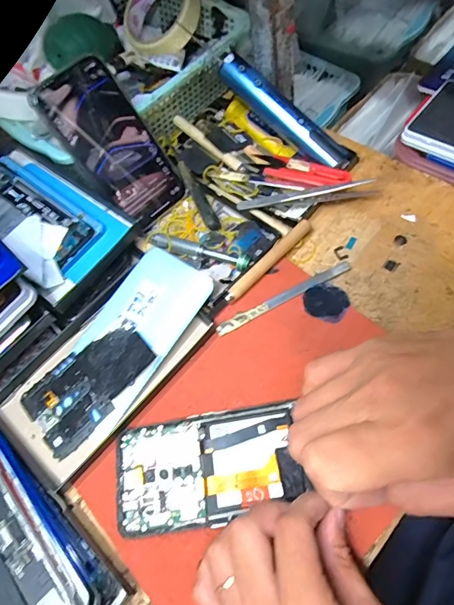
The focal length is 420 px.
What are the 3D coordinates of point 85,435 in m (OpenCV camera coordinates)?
(-0.110, 0.103, 0.328)

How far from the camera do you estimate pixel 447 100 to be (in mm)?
465

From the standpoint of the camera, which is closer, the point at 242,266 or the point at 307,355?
the point at 307,355

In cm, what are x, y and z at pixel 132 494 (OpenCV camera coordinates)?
(-6.8, 13.8, 30.4)

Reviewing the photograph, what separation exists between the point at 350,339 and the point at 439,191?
183 millimetres

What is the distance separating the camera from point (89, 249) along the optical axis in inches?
14.92

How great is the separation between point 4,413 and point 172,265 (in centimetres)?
18.1

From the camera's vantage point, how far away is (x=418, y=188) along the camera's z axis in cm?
40.4

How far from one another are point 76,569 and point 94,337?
0.543 feet

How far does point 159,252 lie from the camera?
372mm

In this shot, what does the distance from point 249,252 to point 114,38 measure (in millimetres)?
303

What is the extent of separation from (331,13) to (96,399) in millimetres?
654

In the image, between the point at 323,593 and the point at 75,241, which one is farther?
the point at 75,241

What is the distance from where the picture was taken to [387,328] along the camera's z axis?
1.132ft

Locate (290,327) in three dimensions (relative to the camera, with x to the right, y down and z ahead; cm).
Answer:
(5.3, 2.1, 35.0)

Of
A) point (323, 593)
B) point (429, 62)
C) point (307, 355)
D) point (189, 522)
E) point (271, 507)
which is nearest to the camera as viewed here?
point (323, 593)

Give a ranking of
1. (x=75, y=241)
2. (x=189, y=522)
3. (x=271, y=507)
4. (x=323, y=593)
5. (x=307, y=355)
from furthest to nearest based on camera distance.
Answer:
(x=75, y=241) → (x=307, y=355) → (x=189, y=522) → (x=271, y=507) → (x=323, y=593)

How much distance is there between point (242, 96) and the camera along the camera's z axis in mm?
424

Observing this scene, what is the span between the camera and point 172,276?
0.366 metres

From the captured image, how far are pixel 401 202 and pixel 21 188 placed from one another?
36.0 cm

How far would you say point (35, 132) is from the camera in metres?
0.391

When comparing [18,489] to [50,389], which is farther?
[50,389]

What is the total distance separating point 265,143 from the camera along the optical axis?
0.439 m
